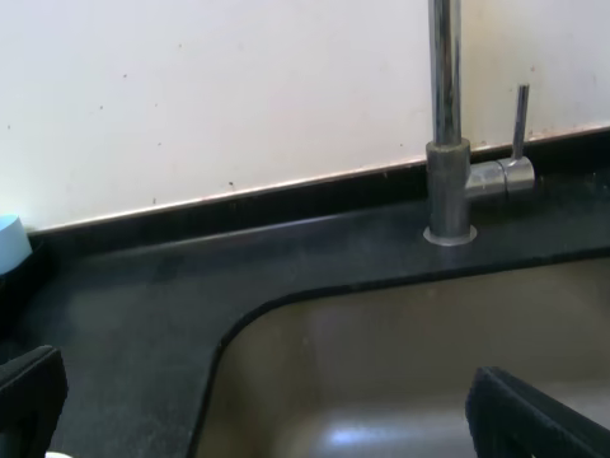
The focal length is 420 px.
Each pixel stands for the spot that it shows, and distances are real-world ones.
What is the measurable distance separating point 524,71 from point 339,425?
40.1 cm

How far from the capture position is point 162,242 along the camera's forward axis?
506mm

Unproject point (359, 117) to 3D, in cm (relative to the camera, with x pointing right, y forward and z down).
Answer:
(6.0, 48.1, -12.7)

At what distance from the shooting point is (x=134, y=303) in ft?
1.295

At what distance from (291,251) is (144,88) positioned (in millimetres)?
268

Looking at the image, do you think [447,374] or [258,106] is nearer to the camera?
[447,374]

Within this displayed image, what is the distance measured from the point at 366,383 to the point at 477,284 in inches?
4.49

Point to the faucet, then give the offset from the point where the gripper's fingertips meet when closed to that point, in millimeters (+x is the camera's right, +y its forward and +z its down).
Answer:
(445, 115), offset (119, 245, -121)

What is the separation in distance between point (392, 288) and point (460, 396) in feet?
0.343

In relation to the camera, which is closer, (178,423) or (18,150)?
(178,423)

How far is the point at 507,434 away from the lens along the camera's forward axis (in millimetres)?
85

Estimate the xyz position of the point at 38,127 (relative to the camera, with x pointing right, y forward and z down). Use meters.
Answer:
(-0.339, 0.498, -0.129)

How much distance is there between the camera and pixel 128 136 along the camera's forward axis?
505 mm

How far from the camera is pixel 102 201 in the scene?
53.9 cm

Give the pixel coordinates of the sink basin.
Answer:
(435, 369)

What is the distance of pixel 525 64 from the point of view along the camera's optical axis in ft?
1.489

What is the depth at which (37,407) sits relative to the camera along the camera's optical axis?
0.081 meters

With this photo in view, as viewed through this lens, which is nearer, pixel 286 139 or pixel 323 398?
pixel 323 398

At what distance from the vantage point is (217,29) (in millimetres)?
441
